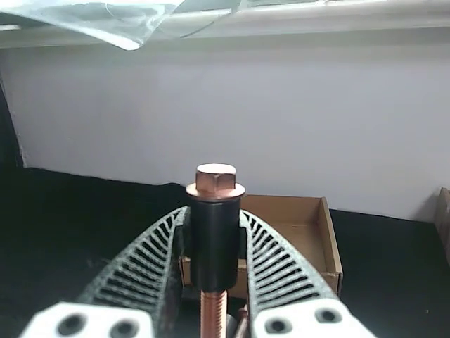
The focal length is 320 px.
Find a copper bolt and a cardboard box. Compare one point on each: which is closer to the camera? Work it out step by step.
Copper bolt: at (213, 302), depth: about 12.9 cm
Cardboard box: at (302, 218), depth: about 44.2 cm
Comparison: 12.9 < 44.2
Answer: copper bolt
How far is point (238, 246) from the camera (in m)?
0.13
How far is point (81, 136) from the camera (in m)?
0.59
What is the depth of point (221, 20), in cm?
40.6
